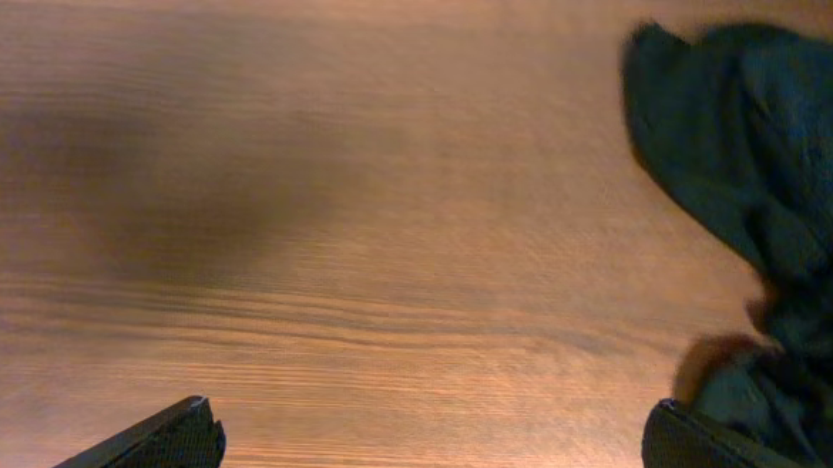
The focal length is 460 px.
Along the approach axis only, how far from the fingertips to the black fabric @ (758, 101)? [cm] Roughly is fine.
The black fabric @ (758, 101): 31 cm.
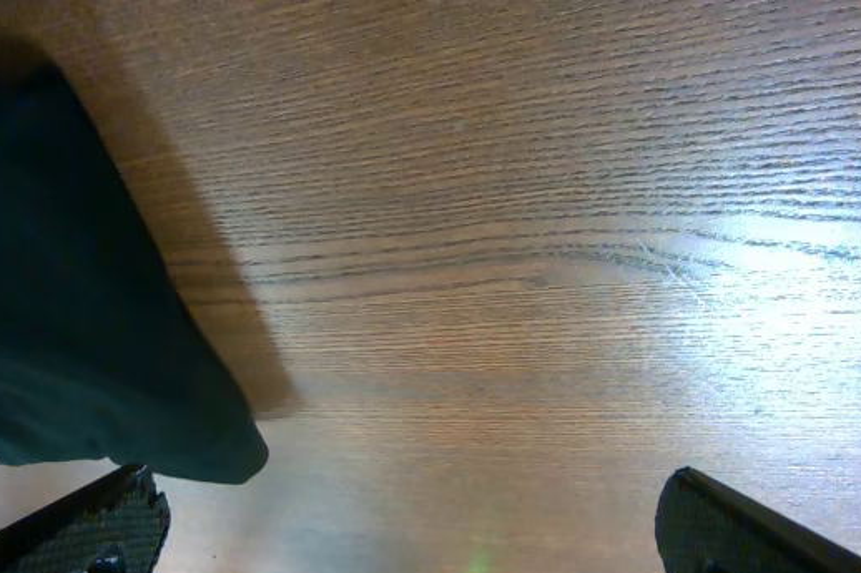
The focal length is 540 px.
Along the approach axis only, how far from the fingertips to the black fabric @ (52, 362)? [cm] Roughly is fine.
The black fabric @ (52, 362): 12 cm.
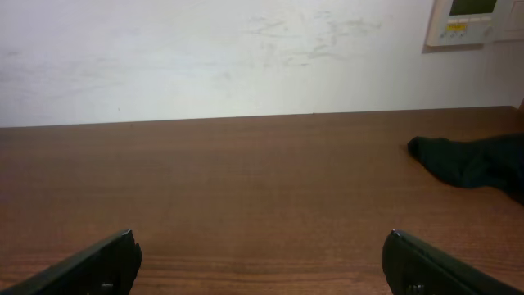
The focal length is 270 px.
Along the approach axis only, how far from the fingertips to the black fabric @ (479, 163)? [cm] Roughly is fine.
The black fabric @ (479, 163): 26 cm.
